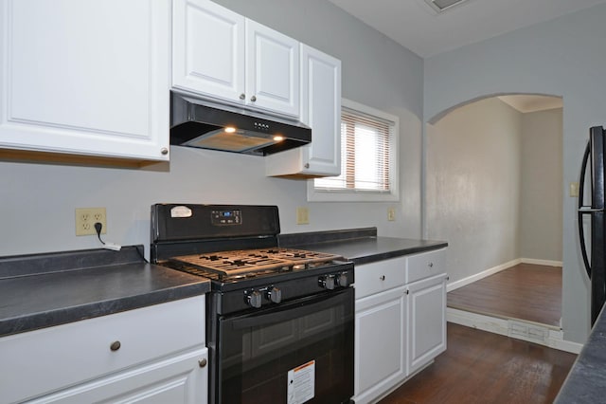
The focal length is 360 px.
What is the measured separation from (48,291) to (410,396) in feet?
6.62

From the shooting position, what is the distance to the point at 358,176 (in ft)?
9.75

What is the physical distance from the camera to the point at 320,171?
214 cm

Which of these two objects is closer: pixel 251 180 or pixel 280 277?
pixel 280 277

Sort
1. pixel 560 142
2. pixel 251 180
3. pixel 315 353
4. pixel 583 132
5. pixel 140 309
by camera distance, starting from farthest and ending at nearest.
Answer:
pixel 560 142 → pixel 583 132 → pixel 251 180 → pixel 315 353 → pixel 140 309

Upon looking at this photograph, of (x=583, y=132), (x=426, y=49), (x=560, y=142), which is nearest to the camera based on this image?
(x=583, y=132)

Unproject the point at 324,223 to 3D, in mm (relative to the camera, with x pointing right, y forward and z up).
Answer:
(156, 2615, -156)

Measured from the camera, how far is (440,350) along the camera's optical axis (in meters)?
2.53

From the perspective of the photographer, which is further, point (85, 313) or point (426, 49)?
point (426, 49)

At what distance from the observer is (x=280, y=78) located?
6.15 feet

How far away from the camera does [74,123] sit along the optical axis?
4.04 ft

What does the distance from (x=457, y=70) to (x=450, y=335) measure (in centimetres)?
250

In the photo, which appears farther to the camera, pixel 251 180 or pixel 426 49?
pixel 426 49

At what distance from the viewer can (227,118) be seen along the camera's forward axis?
151cm

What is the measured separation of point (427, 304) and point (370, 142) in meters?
1.42

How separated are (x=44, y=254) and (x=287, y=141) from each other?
1.22 meters

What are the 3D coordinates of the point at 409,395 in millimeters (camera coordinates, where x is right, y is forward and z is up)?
(654, 2193, -1189)

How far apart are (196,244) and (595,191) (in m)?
2.39

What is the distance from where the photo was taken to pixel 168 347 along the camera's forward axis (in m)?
1.15

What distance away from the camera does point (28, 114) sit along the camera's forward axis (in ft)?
3.76

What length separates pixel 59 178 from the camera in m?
1.47

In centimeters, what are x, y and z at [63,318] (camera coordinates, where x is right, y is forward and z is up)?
(-63, 94, -30)

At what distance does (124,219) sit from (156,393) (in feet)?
2.70
